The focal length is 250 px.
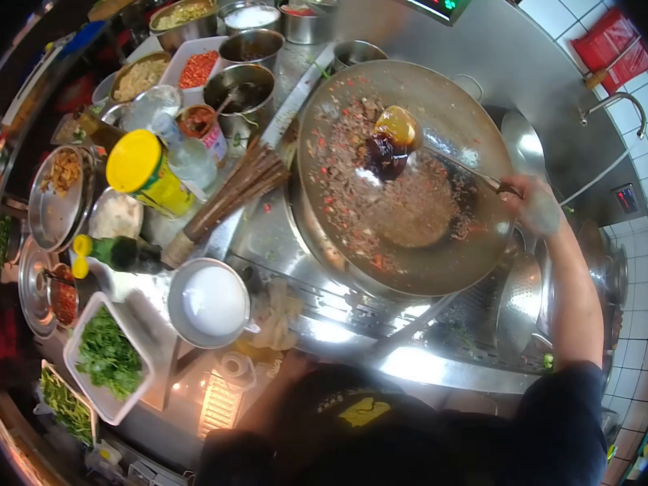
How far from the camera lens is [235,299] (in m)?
0.437

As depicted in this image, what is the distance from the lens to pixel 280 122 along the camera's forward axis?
0.531 metres

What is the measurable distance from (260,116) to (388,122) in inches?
10.24

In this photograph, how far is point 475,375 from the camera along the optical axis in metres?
0.483

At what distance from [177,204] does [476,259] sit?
0.655 m

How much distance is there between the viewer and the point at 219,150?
0.451 m

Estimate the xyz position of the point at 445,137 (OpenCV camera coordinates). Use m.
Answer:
(0.309, -0.274, 0.550)

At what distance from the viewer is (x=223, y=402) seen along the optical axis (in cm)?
113.0

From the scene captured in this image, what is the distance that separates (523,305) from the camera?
0.590 metres

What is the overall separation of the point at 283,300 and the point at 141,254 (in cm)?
27.5

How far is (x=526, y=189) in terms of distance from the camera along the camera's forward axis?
0.275 meters

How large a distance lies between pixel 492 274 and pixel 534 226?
0.413 m

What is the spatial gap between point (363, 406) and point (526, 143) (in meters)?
0.900

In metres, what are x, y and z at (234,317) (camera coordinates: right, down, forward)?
(-0.162, 0.133, 0.420)

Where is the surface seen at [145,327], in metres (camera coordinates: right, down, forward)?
(-0.390, 0.178, 0.422)

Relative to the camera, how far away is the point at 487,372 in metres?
0.484

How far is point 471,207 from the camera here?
54.1cm

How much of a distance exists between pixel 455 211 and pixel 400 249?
0.200m
